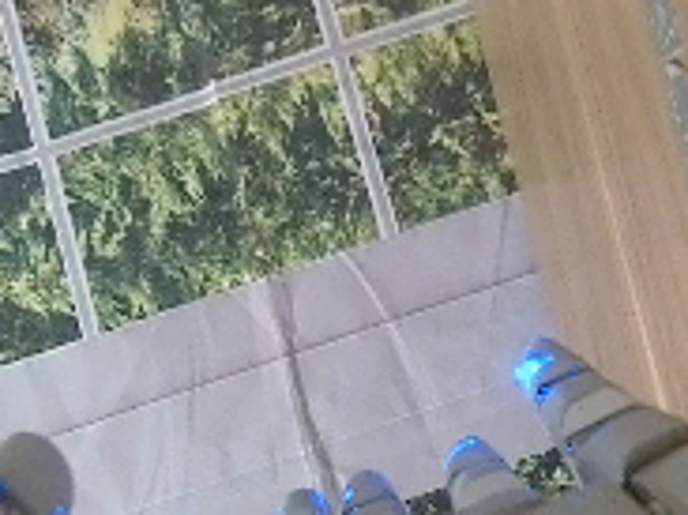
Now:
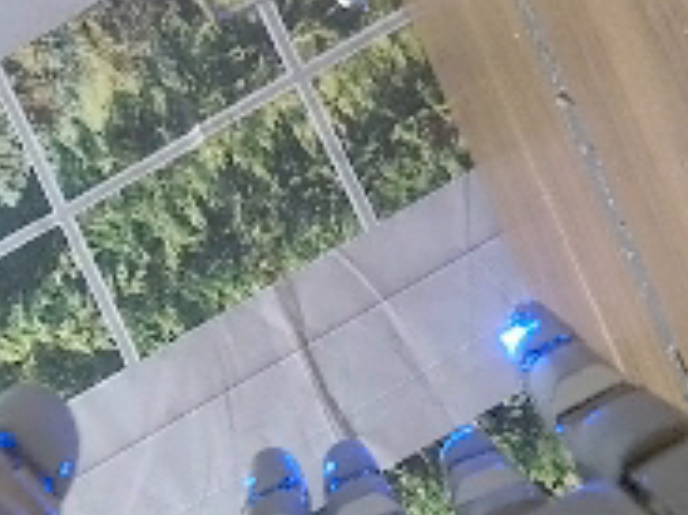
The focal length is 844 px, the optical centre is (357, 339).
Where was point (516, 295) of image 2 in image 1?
[538, 336]
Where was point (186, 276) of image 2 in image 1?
[169, 248]
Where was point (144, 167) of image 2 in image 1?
[145, 117]
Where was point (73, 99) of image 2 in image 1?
[79, 27]
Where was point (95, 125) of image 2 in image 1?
[99, 61]
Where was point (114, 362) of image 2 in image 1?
[69, 330]
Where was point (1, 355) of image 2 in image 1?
out of view
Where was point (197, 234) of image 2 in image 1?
[191, 204]
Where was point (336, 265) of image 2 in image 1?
[342, 269]
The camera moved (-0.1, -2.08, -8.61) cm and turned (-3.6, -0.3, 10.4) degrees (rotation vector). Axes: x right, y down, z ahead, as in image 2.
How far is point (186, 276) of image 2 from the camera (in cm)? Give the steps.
In image 1: (169, 248)
Lens distortion: small, but non-square pixels can throw off triangulation
Depth by eye ≈ 60.9 cm
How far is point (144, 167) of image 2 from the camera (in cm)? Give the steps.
In image 1: (145, 117)
Lens distortion: small, but non-square pixels can throw off triangulation
Depth by eye ≈ 61.1 cm
